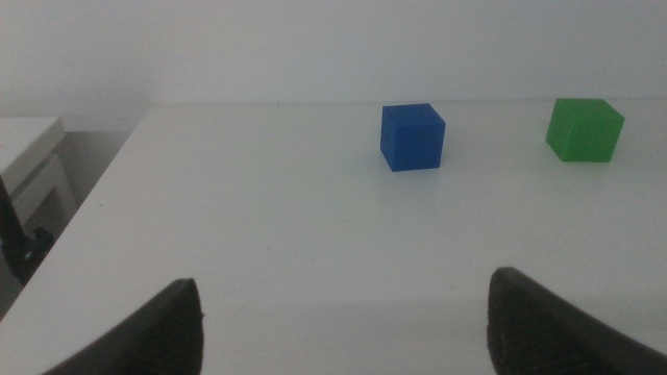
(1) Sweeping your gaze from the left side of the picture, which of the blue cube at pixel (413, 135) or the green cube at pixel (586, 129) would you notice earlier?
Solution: the blue cube
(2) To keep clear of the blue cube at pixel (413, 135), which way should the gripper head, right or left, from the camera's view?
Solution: left
